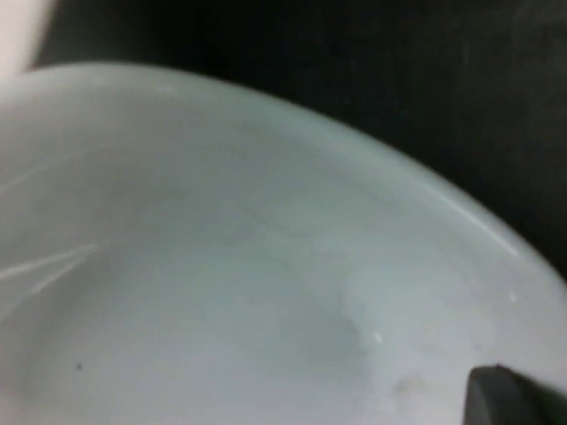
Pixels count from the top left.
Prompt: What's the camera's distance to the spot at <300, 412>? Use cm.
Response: 13.0

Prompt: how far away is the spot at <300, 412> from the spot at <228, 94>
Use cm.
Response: 6.3

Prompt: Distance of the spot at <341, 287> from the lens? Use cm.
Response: 12.1

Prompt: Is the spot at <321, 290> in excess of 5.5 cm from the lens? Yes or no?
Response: Yes.

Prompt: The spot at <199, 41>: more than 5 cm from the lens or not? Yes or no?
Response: Yes.

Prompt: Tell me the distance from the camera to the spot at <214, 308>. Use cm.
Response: 12.5

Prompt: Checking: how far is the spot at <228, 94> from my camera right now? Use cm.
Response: 10.6

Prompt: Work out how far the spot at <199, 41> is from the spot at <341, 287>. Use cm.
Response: 4.8

